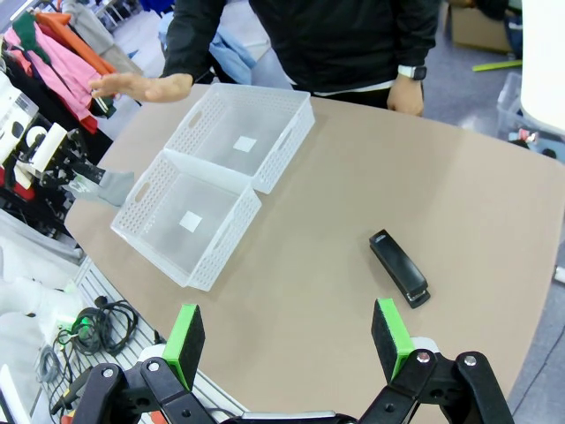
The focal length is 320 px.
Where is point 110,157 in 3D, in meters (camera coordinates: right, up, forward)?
(-0.560, 0.198, 0.929)

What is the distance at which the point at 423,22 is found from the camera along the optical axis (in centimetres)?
51.4

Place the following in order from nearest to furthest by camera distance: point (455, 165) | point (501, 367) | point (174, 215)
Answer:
point (501, 367) < point (455, 165) < point (174, 215)

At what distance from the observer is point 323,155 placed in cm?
60.2

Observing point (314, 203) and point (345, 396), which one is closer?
point (345, 396)

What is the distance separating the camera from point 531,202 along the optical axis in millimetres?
407

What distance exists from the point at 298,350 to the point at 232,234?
0.741ft

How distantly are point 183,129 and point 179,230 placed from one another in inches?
9.58

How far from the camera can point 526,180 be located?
0.424m

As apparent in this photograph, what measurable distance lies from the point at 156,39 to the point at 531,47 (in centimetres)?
438.9

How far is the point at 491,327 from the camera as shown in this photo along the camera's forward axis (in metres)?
0.362

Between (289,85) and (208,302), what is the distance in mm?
1969

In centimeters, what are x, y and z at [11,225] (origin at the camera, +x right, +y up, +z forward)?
(-175.0, -4.6, 152.9)

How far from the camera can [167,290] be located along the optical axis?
0.601 meters

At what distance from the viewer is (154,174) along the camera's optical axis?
689 mm

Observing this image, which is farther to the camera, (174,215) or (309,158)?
(174,215)

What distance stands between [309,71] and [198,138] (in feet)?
1.045

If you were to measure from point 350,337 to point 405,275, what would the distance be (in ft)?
0.411

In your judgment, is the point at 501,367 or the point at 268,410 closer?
the point at 501,367

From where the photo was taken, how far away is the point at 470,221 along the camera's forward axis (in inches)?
17.31

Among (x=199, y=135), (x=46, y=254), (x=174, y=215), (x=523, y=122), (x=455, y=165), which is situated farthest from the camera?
(x=46, y=254)

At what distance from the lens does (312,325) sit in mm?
466

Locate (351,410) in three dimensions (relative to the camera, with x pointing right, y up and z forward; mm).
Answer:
(96, -268, 386)
